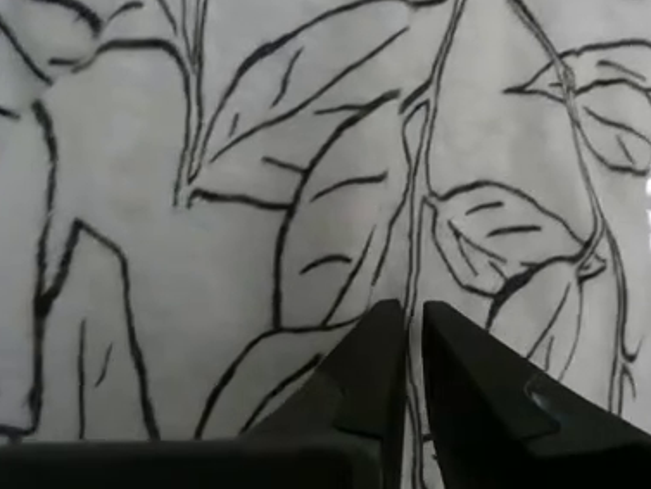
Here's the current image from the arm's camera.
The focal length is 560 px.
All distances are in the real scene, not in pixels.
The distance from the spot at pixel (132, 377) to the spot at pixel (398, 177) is 6 cm.
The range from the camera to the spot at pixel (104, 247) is 9 cm.
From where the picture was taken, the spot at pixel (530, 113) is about 12 cm away.
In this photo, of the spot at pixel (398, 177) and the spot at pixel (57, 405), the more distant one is the spot at pixel (398, 177).
